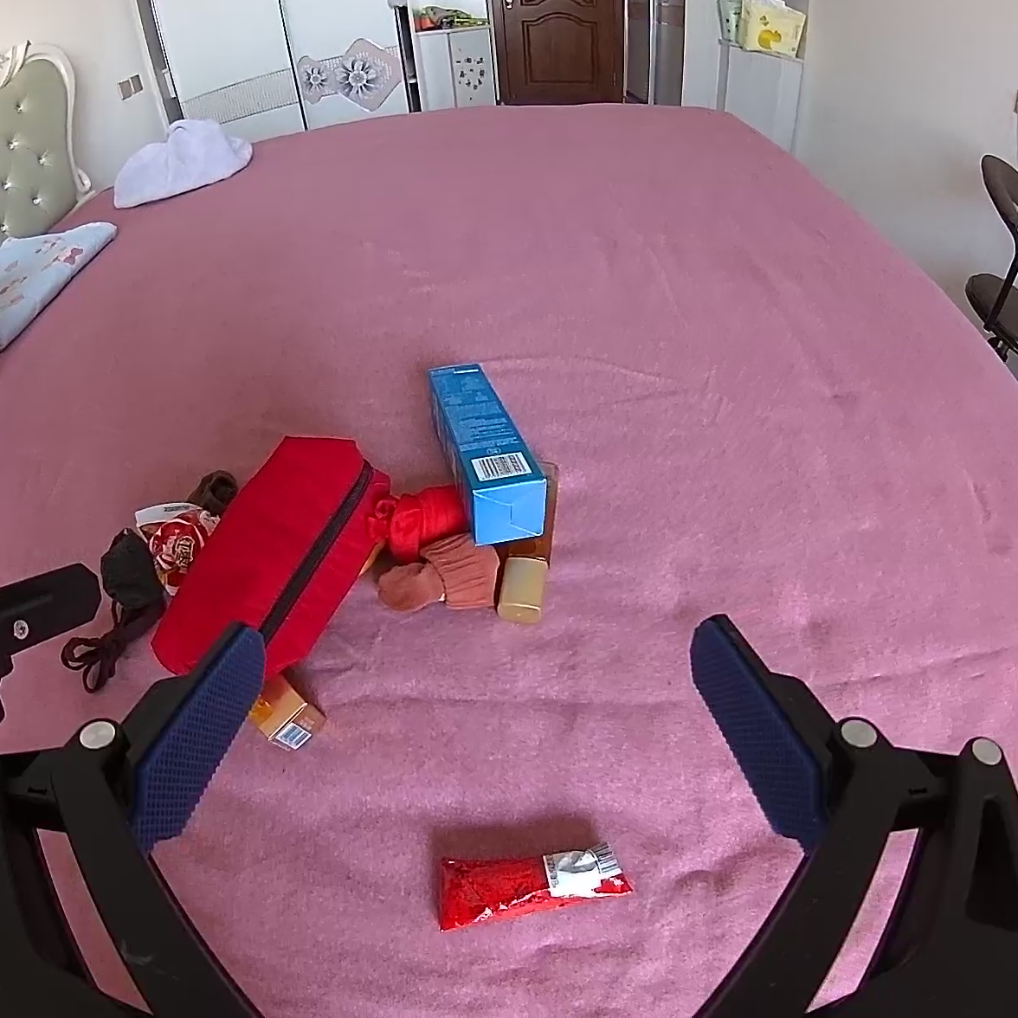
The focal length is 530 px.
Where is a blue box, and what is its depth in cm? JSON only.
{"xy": [500, 480], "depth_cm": 31.4}
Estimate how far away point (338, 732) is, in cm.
30.5
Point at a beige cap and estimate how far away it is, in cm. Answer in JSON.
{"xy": [524, 574], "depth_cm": 34.0}
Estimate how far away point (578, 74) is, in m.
2.955
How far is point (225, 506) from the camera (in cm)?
41.8
